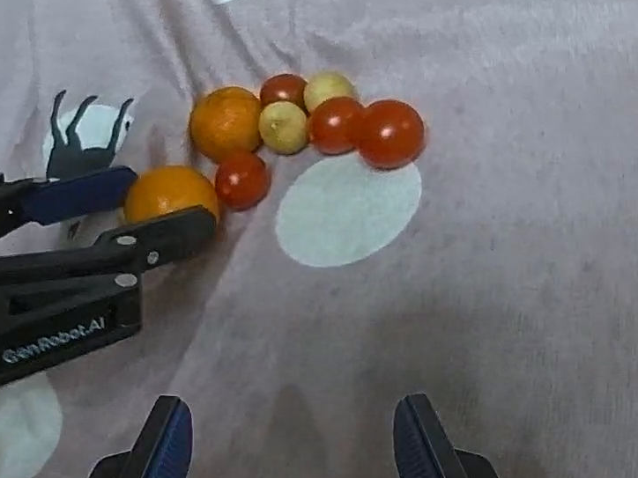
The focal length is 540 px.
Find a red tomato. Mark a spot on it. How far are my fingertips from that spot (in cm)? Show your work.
Where the fingertips would meet: at (301, 417), depth ≈ 12.9 cm
Red tomato: at (389, 135), depth ≈ 22.9 cm
Forward = object depth − fingertip depth = 22.9 − 12.9 = 10.0 cm
Right of the fingertips ≈ 4.0 cm
Down from the fingertips ≈ -9.4 cm
Straight-line distance = √(forward² + right² + down²) = √(10.0² + 4.0² + (-9.4)²) = 14.3 cm
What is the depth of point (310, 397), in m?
0.187
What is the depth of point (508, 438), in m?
0.149
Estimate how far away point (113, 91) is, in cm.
30.6
